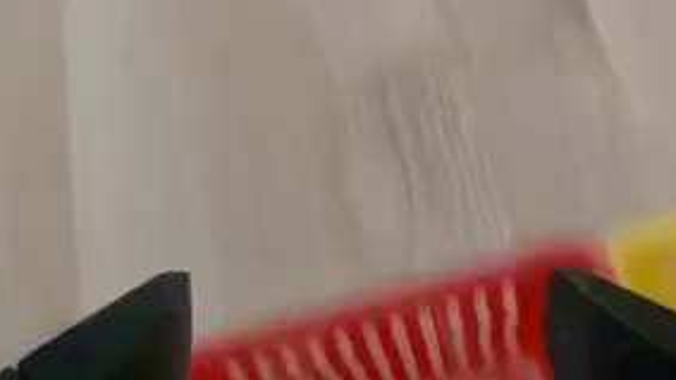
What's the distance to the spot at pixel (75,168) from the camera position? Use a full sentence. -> From the lens, the spot at pixel (75,168) is about 10.6 inches away.
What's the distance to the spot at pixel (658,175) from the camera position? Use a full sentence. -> From the lens, the spot at pixel (658,175) is about 9.6 inches away.
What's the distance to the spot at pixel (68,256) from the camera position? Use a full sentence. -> From the lens, the spot at pixel (68,256) is about 10.1 inches away.
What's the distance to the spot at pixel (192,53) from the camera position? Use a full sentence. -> From the lens, the spot at pixel (192,53) is about 11.1 inches away.
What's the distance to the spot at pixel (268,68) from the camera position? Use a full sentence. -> From the lens, the spot at pixel (268,68) is about 10.9 inches away.
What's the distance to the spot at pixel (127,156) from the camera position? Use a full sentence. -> From the lens, the spot at pixel (127,156) is about 10.6 inches away.
